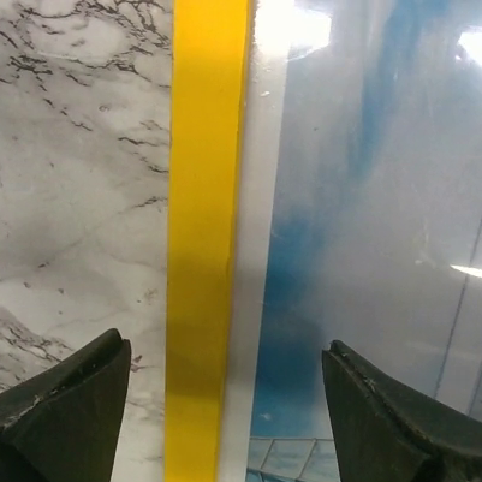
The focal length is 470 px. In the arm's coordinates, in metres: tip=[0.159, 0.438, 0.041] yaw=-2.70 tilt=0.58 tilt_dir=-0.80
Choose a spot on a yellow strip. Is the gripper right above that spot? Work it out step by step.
Yellow strip: pixel (210, 29)
Spot straight below the gripper: (233, 338)
Error right in the image ≈ -0.001 m
Error up in the image ≈ 0.092 m
Image right, in the arm's axes = (cos(yaw), sin(yaw)) = (cos(-2.70), sin(-2.70)) = (-0.904, -0.427)
Image up, in the arm's axes = (-sin(yaw), cos(yaw)) = (0.427, -0.904)
Move = error right * image right + error up * image up = -0.001 * (-0.904, -0.427) + 0.092 * (0.427, -0.904) = (0.040, -0.083) m
New position = tip + move = (0.159, 0.438) + (0.040, -0.083) = (0.199, 0.355) m
Length of the move = sqrt(0.040^2 + (-0.083)^2) = 0.092 m
Lined up (within 0.02 m)? 0.092 >= 0.02, so no
